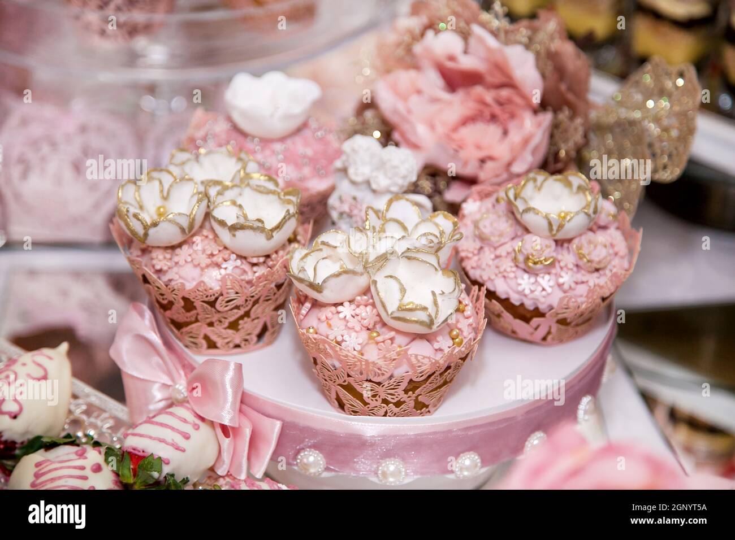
How wide do my fingers need to spread to hold the decorated cupcake at (387, 312)? In centimetres, please. Answer in a sentence. Answer: For the decorated cupcake at (387, 312), the width is 7.6 centimeters.
What width must the gripper clear to close on the gold glitter ribbon at (644, 130)? In centimetres, please. Answer in a sentence. Answer: The estimated width of the gold glitter ribbon at (644, 130) is 4.8 centimeters.
What is the distance between the camera and the pink ribbon on cake stand at (195, 388)? In centimetres, please. Answer in a sentence. Answer: The picture puts the pink ribbon on cake stand at (195, 388) at a depth of 52.0 centimeters.
Checking: how far is the gold glitter ribbon at (644, 130) from my camera right now? In centimetres, please. Answer in a sentence. Answer: Measured from the camera, the gold glitter ribbon at (644, 130) is 58.6 centimeters away.
